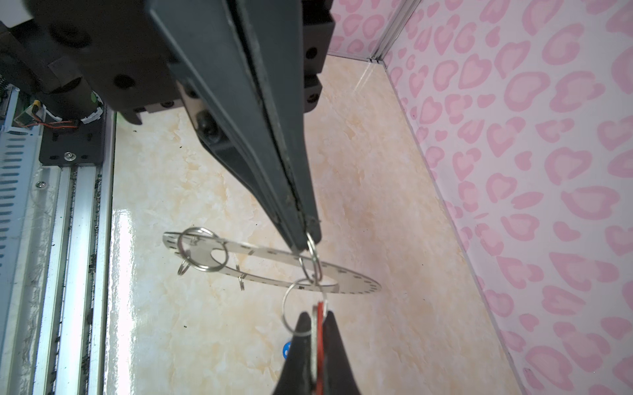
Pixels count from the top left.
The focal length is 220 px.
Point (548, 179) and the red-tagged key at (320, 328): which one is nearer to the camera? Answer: The closer one is the red-tagged key at (320, 328).
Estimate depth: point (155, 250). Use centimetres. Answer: Its depth is about 34.2 cm.
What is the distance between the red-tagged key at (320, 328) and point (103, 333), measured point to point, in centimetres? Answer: About 37.1 cm apart.
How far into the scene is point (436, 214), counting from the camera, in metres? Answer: 0.578 m, roughly.
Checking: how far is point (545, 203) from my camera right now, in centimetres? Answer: 44.0 cm or so.
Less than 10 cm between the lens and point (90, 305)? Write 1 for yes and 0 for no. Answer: 0
